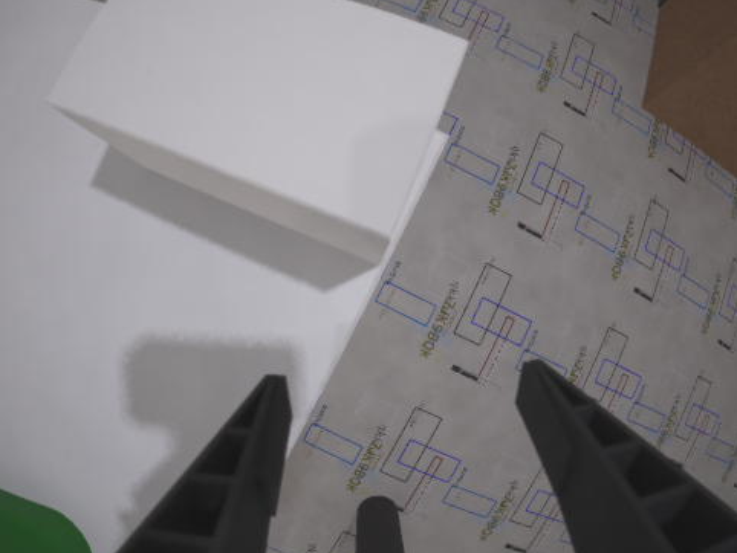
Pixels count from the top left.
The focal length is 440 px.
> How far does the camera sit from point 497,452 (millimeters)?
880 mm
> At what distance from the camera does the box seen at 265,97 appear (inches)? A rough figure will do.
4 in
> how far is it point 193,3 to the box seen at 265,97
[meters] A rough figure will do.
0.04 m
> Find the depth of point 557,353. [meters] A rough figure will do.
0.89 m
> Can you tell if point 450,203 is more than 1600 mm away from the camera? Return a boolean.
false
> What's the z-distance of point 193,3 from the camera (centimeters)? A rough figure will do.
11 cm
